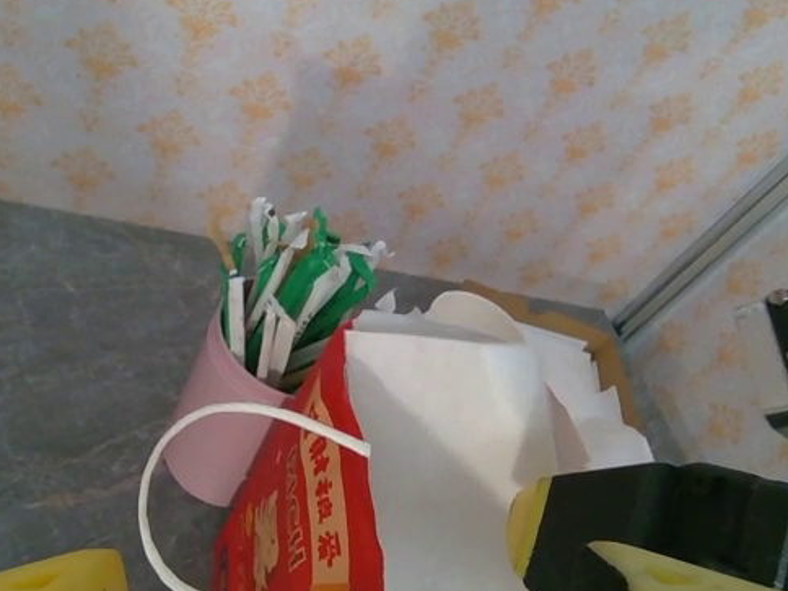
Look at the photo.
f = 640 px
For a grab at the centre of this view, which way would the grab be too far relative to the pink cup at (210,455), left or right?
right
The pink cup at (210,455) should sit in the middle of the final image. Adding canvas is not allowed, only trimming: which side, right or left?
right
